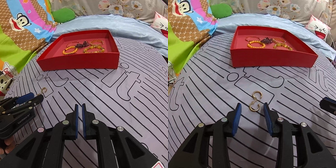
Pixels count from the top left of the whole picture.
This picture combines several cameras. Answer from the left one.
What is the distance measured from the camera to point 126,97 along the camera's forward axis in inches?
5.90

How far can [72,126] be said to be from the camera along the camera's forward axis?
0.244 ft

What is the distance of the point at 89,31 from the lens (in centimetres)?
33.0

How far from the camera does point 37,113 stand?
16.0 centimetres

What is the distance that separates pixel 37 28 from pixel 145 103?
29.54 inches

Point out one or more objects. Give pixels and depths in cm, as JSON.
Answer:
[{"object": "striped sheet", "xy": [105, 93], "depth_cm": 16.7}, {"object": "red cardboard tray", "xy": [79, 63], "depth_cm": 20.7}]

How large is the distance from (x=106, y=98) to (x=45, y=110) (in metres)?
0.139

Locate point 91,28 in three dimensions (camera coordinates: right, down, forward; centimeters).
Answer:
(4.9, -35.1, 42.1)

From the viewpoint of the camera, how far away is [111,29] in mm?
388

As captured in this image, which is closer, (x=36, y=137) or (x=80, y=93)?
(x=36, y=137)

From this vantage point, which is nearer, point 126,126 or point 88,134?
point 88,134

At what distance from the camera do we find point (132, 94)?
0.496 ft

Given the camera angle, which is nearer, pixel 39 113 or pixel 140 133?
pixel 140 133

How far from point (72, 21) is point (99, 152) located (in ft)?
3.415

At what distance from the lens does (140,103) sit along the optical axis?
13.4cm

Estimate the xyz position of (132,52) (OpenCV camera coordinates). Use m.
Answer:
(0.183, -0.117, 0.244)

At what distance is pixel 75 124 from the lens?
0.078 meters

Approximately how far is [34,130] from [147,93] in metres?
0.273
